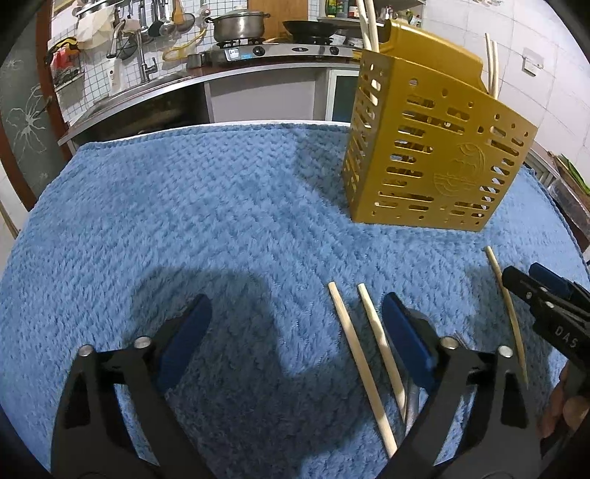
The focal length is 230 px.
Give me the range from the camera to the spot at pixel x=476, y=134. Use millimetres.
106mm.
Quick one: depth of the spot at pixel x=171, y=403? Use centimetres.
8.6cm.
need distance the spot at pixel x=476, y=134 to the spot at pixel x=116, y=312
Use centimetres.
27.6cm.
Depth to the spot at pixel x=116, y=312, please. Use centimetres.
11.6cm.
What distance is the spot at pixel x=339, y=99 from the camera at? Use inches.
40.3in.
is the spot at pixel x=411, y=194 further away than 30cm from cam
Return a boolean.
False
